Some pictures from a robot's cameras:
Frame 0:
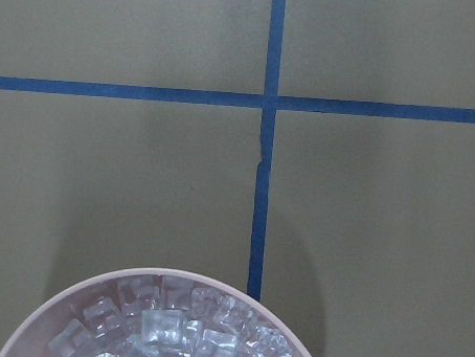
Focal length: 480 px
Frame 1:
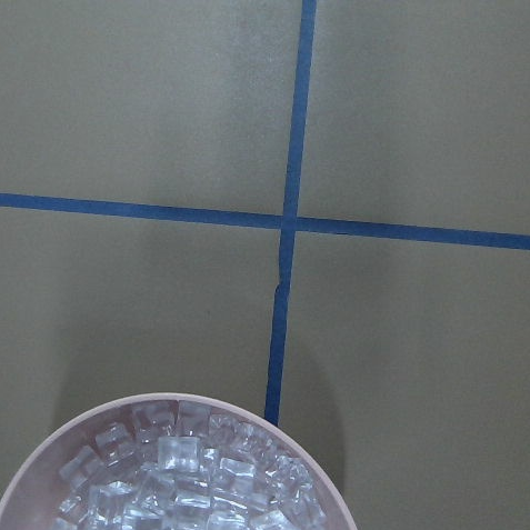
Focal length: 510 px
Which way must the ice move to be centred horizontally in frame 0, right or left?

Right

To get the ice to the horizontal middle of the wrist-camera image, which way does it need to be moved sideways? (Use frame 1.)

Right

